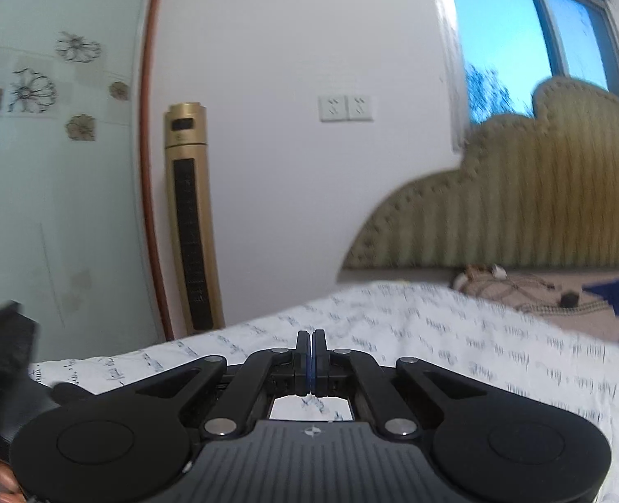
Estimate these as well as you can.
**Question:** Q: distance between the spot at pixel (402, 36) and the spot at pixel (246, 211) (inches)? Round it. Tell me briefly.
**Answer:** It comes to 33 inches.

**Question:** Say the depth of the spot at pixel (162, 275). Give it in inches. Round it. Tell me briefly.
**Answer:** 44 inches.

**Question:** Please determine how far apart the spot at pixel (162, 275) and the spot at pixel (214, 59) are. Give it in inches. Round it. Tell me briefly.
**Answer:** Around 34 inches.

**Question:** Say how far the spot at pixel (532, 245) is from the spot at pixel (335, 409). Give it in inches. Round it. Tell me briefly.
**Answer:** About 38 inches apart.

